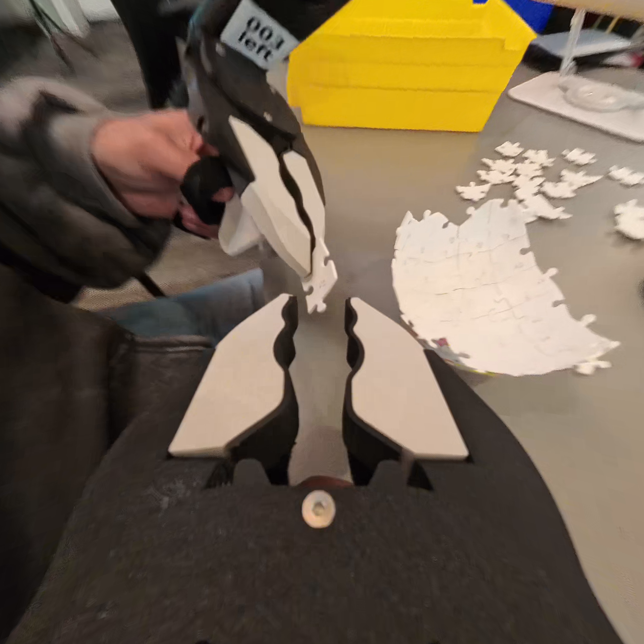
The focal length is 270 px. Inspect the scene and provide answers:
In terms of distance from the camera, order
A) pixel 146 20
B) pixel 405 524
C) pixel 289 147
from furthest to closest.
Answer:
pixel 146 20, pixel 289 147, pixel 405 524

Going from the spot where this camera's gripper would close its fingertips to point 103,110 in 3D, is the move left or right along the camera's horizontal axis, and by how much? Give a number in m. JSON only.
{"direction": "left", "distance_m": 0.184}

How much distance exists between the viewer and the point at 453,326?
203 millimetres

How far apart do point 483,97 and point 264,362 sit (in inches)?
18.68

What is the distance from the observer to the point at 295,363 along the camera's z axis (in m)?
0.210

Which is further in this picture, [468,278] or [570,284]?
[570,284]

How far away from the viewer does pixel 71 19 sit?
3011 mm

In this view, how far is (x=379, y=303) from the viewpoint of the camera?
23.8 centimetres

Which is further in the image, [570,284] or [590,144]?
[590,144]

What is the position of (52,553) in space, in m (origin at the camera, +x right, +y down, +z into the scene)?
(-0.138, 0.119, 0.139)

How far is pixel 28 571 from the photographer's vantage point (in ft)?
0.424

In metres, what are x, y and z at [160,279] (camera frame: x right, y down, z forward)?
(-0.692, -0.182, 1.158)

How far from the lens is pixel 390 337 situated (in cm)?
9.8

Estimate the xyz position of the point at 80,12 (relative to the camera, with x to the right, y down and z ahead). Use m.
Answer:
(-2.812, -3.605, 3.148)

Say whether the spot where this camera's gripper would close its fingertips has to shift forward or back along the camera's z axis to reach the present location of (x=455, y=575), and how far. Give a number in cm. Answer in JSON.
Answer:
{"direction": "back", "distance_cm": 10.1}

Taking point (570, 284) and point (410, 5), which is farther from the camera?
point (410, 5)

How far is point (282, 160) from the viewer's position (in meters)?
0.172

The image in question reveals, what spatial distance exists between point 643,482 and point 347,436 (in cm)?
21.6

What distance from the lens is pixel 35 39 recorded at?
280.7cm

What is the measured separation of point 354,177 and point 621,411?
0.334m

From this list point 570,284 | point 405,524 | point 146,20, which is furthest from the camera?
point 146,20

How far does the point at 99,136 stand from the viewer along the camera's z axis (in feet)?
0.641

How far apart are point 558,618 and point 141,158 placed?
26.3 centimetres

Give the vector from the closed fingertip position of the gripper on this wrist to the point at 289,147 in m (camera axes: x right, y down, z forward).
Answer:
(-0.022, -0.112, 0.047)

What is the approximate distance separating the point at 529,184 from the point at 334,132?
0.271m

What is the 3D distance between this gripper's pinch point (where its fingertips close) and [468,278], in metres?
0.141

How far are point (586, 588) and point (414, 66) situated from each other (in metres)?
0.472
